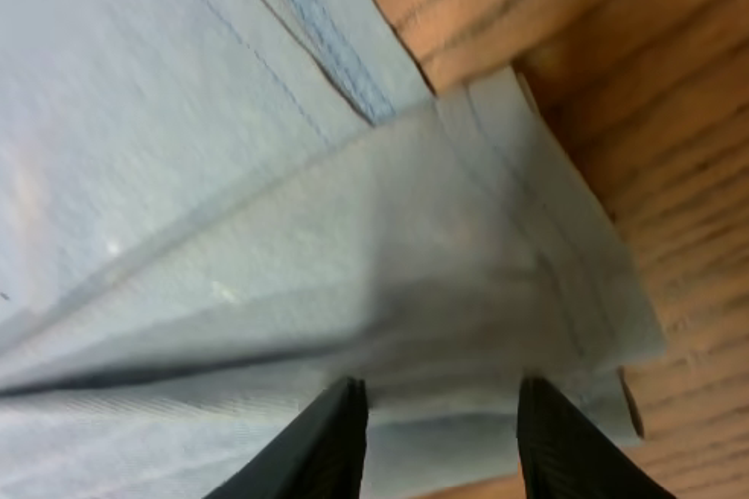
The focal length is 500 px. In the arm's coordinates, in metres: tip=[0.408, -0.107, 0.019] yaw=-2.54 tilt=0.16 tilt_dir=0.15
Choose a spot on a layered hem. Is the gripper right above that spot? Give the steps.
Layered hem: at (475, 256)
Going straight down, the gripper lands at: (455, 331)
Error right in the image ≈ 0.004 m
Error up in the image ≈ 0.020 m
Image right, in the arm's axes = (cos(yaw), sin(yaw)) = (cos(-2.54), sin(-2.54)) = (-0.824, -0.566)
Image up, in the arm's axes = (-sin(yaw), cos(yaw)) = (0.566, -0.824)
Move = error right × image right + error up × image up = 0.004 × (-0.824, -0.566) + 0.020 × (0.566, -0.824) = (0.008, -0.019) m
Goal = tip + move = (0.408, -0.107) + (0.008, -0.019) = (0.416, -0.126) m
Distance to move = √(0.008² + (-0.019)²) = 0.021 m
Lined up (within 0.02 m)? 0.021 ≥ 0.02, so no
